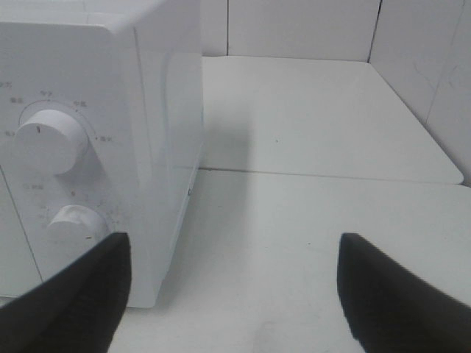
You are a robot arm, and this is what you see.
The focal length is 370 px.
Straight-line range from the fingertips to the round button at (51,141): 15 centimeters.
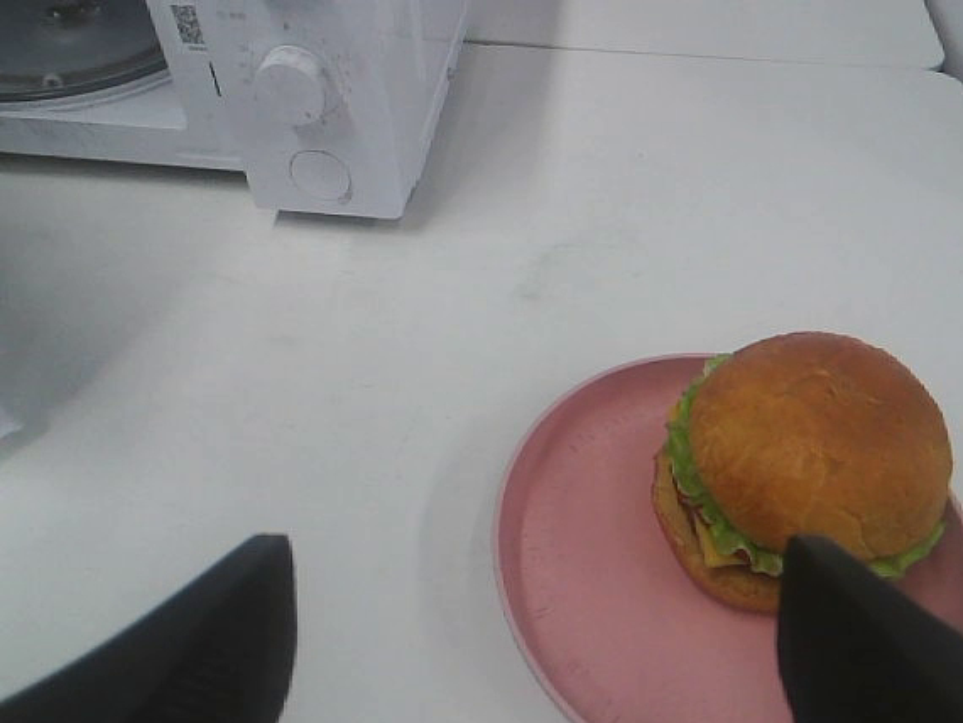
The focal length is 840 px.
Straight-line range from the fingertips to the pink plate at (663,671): 26 centimeters.
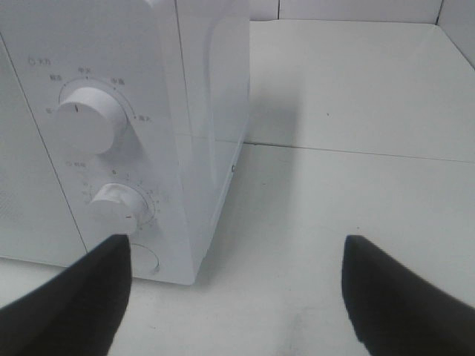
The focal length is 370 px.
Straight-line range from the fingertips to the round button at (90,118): 14 centimeters.
